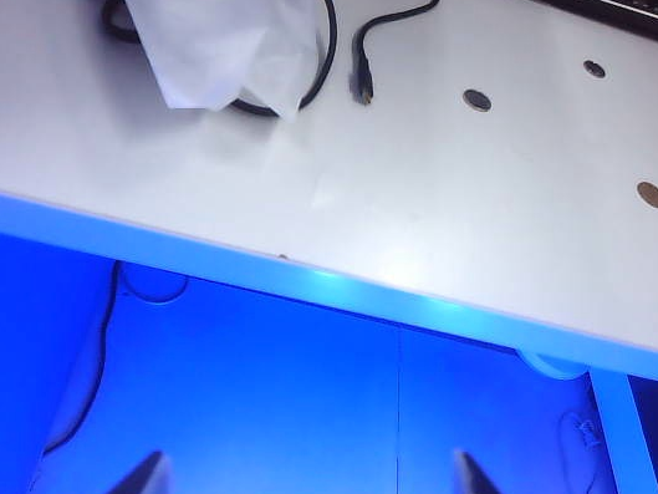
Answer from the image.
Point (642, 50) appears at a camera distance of 46.8 centimeters.
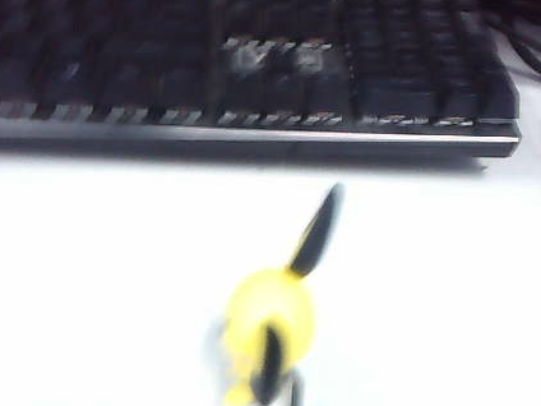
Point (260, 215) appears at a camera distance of 26.0 centimeters.
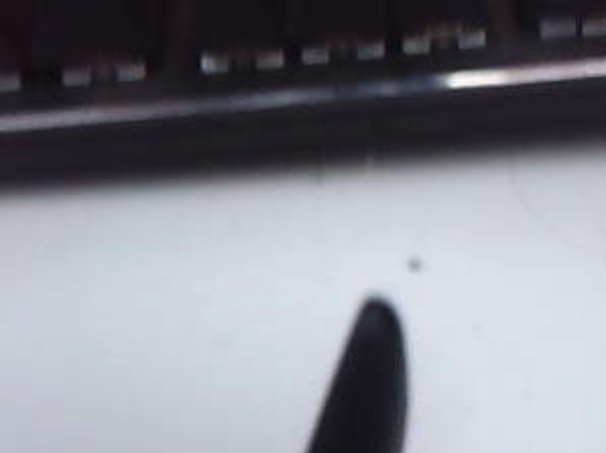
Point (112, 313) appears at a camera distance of 17.6 centimeters.
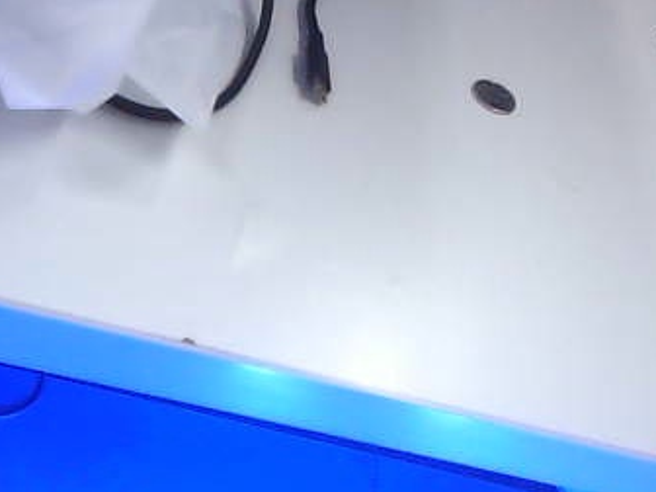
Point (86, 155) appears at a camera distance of 25.9 centimeters.
